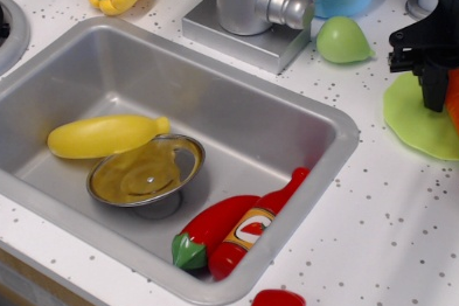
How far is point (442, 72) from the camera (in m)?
0.45
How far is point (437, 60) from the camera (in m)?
0.45
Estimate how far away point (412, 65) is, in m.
0.46
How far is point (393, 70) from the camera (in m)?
0.46
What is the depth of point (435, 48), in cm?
45.1
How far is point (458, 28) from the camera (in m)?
0.43
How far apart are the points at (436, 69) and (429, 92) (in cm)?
2.4
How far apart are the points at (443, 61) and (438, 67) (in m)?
0.007
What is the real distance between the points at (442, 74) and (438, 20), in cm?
3.4
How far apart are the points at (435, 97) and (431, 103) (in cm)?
0.7
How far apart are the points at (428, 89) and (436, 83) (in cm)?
0.7
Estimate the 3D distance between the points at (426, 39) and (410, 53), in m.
0.02
